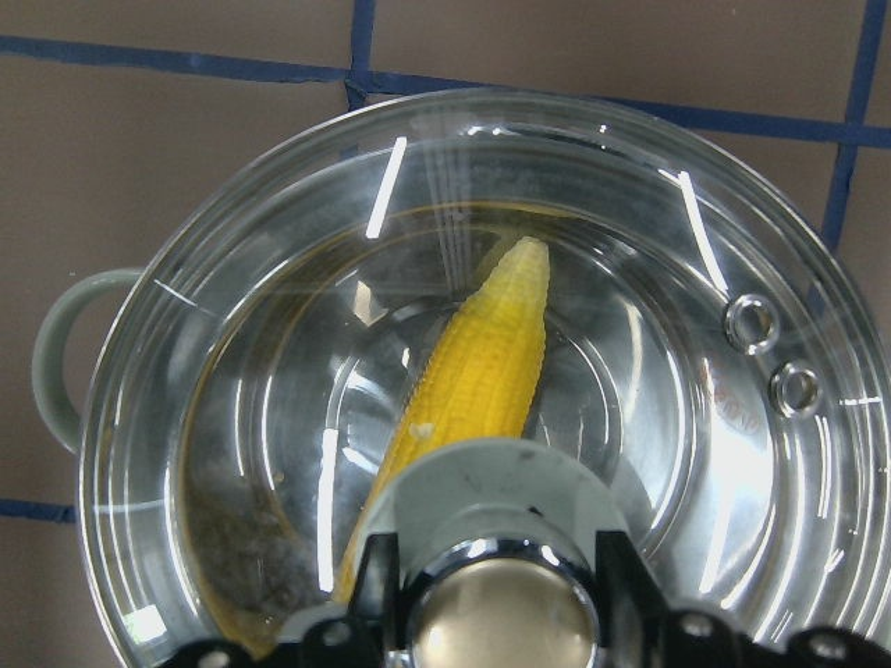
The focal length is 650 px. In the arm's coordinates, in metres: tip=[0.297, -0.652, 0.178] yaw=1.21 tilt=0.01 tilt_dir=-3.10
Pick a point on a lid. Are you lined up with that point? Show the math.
Lid: at (673, 400)
Where the gripper would land: (496, 567)
Error right in the image ~ 0.084 m
Error up in the image ~ 0.016 m
Image right, in the arm's axes = (cos(yaw), sin(yaw)) = (cos(1.21), sin(1.21)) = (0.353, 0.936)
Image up, in the arm's axes = (-sin(yaw), cos(yaw)) = (-0.936, 0.353)
Move = error right * image right + error up * image up = 0.084 * (0.353, 0.936) + 0.016 * (-0.936, 0.353) = (0.015, 0.084) m
Goal = tip + move = (0.297, -0.652) + (0.015, 0.084) = (0.312, -0.568) m
Length of the move = sqrt(0.015**2 + 0.084**2) = 0.085 m
Lined up (within 0.02 m)? 0.085 >= 0.02, so no
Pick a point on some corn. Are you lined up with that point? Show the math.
Corn: at (475, 390)
Where the gripper would land: (496, 567)
Error right in the image ~ -0.002 m
Error up in the image ~ 0.028 m
Image right, in the arm's axes = (cos(yaw), sin(yaw)) = (cos(1.21), sin(1.21)) = (0.353, 0.936)
Image up, in the arm's axes = (-sin(yaw), cos(yaw)) = (-0.936, 0.353)
Move = error right * image right + error up * image up = -0.002 * (0.353, 0.936) + 0.028 * (-0.936, 0.353) = (-0.027, 0.008) m
Goal = tip + move = (0.297, -0.652) + (-0.027, 0.008) = (0.270, -0.644) m
Length of the move = sqrt((-0.027)**2 + 0.008**2) = 0.028 m
Lined up (within 0.02 m)? 0.028 >= 0.02, so no
